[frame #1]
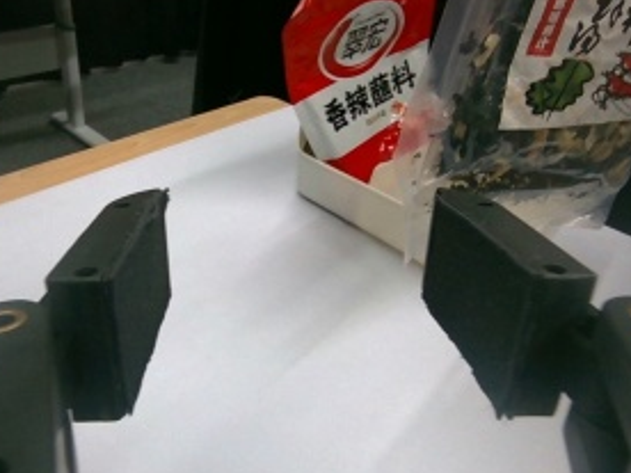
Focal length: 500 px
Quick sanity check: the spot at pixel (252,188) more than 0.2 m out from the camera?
yes
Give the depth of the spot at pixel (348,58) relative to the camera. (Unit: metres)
0.435 m
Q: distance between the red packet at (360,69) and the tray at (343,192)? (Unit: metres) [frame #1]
0.110 m
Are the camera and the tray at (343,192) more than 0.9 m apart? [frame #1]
no
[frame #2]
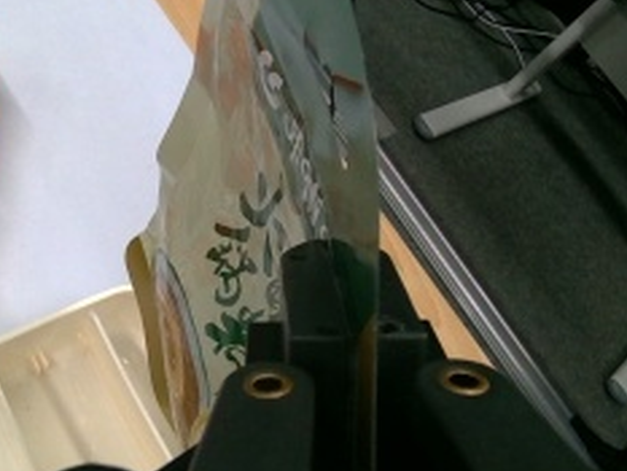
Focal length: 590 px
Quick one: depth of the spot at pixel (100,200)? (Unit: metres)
0.354 m
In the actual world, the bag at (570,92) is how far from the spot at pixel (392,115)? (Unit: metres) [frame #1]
0.223 m
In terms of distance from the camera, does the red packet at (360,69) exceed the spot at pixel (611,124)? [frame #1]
yes
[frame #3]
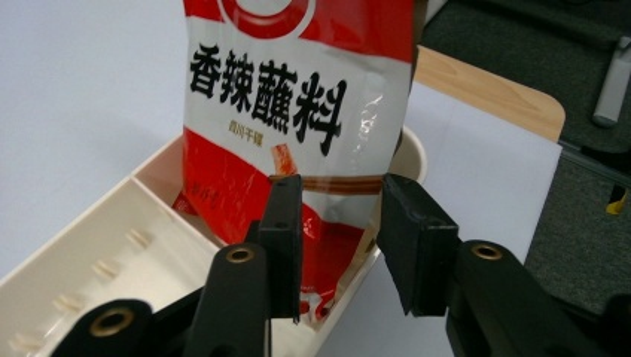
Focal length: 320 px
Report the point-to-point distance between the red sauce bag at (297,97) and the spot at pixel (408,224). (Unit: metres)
0.073 m
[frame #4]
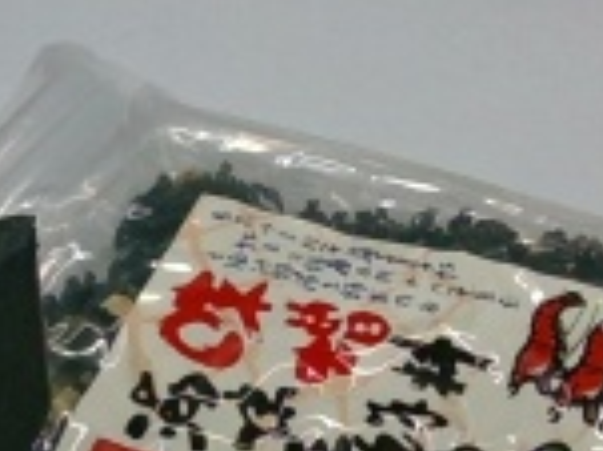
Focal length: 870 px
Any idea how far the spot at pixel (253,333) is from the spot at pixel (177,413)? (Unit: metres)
0.027 m
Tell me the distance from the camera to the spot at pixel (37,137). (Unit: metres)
0.251 m
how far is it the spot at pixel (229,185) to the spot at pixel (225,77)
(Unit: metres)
0.065 m
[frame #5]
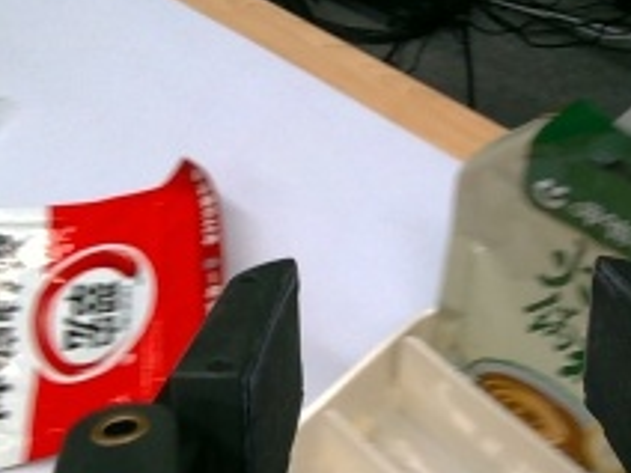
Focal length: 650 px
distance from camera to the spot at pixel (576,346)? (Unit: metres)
0.228 m
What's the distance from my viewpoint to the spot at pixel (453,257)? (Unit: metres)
0.260 m
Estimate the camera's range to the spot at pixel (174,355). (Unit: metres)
0.310 m
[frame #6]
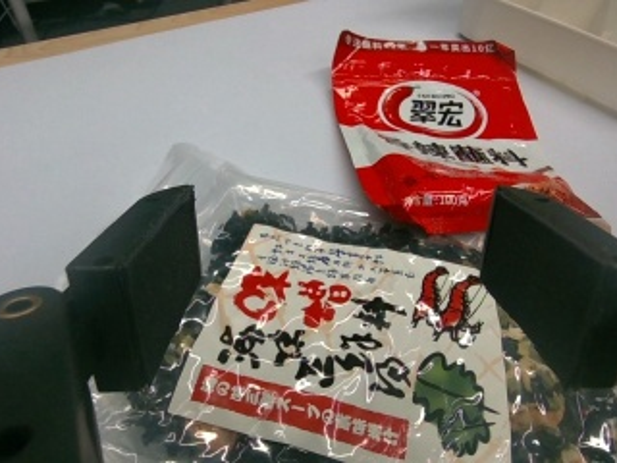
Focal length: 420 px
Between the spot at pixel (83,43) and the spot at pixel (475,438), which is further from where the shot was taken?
the spot at pixel (83,43)
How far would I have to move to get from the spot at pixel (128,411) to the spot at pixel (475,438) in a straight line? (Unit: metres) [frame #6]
0.123 m
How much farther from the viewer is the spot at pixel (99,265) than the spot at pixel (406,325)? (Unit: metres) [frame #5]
0.086 m
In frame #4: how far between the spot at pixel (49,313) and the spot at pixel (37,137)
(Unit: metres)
0.075 m
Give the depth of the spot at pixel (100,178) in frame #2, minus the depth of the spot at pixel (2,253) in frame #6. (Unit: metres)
0.149 m
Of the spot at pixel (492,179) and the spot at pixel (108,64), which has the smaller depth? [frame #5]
the spot at pixel (492,179)
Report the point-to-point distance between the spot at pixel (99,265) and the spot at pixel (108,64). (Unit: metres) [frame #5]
0.199 m
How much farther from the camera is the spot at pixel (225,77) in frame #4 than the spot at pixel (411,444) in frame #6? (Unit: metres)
0.150 m
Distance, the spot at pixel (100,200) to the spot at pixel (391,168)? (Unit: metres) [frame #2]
1.123 m
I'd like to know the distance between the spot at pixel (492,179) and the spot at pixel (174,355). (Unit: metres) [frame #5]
0.171 m
